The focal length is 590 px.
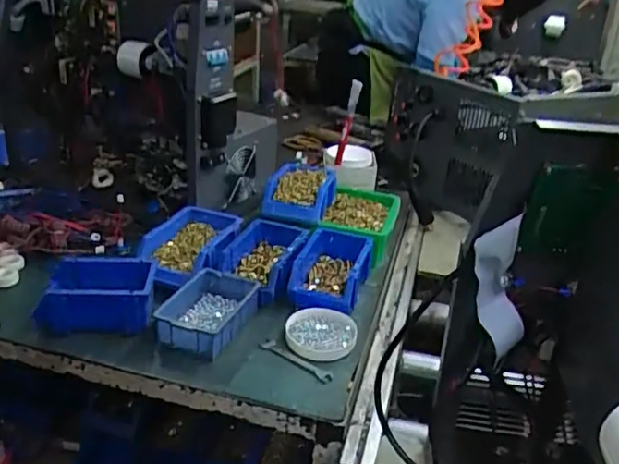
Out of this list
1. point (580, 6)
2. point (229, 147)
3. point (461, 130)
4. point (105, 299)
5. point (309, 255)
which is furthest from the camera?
point (580, 6)

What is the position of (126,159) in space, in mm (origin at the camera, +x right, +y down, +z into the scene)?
(-379, -150, 1228)

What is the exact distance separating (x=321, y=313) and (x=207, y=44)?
494mm

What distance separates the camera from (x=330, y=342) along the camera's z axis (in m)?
0.88

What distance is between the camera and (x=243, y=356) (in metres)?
0.83

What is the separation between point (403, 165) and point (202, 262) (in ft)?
2.18

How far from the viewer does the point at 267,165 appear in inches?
52.35

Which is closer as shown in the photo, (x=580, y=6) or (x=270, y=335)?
(x=270, y=335)

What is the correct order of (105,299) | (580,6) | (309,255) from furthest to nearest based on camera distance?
(580,6), (309,255), (105,299)

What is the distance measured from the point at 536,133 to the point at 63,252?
0.79 m

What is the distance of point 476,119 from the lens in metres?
1.30

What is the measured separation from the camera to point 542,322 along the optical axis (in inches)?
24.52

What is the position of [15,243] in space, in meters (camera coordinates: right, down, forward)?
(-0.496, 0.019, 1.002)

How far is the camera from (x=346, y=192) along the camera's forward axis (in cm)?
125.9

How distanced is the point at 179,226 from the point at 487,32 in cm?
158.5

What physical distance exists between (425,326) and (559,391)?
440mm

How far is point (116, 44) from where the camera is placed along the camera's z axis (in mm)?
1072

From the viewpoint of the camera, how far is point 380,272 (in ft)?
3.61

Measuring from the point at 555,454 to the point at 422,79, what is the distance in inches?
37.25

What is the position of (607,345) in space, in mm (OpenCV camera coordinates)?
(300, 114, 599)

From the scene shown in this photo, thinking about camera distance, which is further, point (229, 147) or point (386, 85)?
point (386, 85)

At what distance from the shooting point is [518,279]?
2.003ft

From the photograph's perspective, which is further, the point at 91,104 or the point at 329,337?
the point at 91,104
